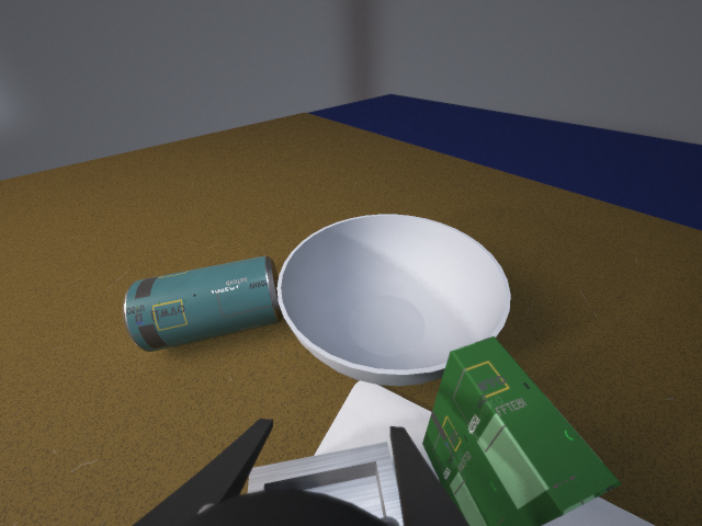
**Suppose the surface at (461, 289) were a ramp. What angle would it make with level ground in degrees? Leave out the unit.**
56

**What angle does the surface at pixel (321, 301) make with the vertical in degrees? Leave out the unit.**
43

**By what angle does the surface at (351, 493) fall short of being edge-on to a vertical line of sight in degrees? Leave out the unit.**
90

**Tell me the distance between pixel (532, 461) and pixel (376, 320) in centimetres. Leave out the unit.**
18.9

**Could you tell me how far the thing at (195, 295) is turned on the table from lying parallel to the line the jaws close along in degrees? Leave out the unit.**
18

